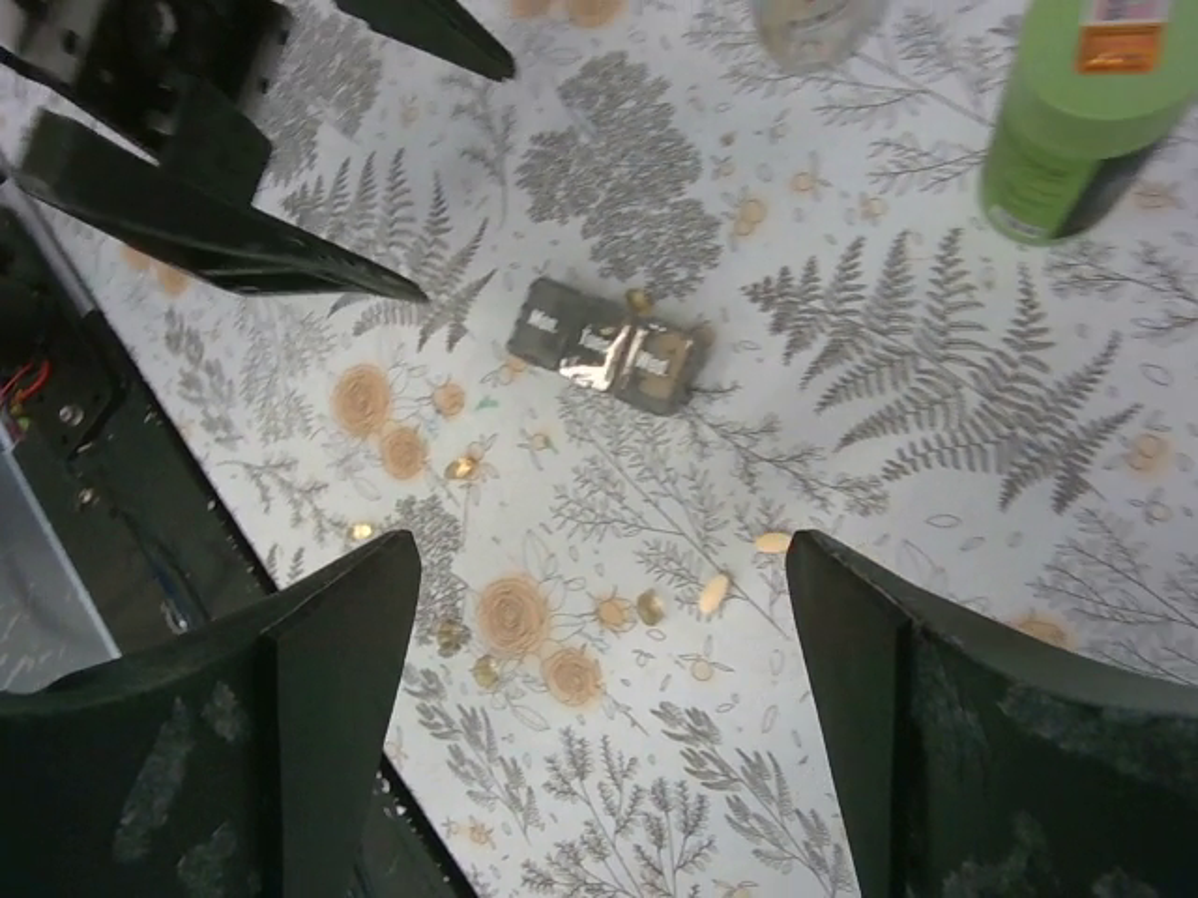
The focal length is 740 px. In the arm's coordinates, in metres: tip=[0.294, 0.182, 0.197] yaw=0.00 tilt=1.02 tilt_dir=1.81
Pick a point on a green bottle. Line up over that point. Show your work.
Green bottle: at (1105, 75)
Going straight down, the gripper lands at: (755, 540)
Gap right in the image ≈ 0.113 m
Gap up in the image ≈ 0.121 m
Image right, in the arm's axes = (cos(yaw), sin(yaw)) = (cos(0.00), sin(0.00)) = (1.000, 0.000)
Image up, in the arm's axes = (-sin(yaw), cos(yaw)) = (0.000, 1.000)
Move = gap right * image right + gap up * image up = 0.113 * (1.000, 0.000) + 0.121 * (0.000, 1.000) = (0.113, 0.121) m
Target = tip + move = (0.294, 0.182) + (0.113, 0.121) = (0.407, 0.303) m
Distance to move = sqrt(0.113^2 + 0.121^2) = 0.166 m
Lined up before moving (within 0.02 m)? 0.166 >= 0.02, so no
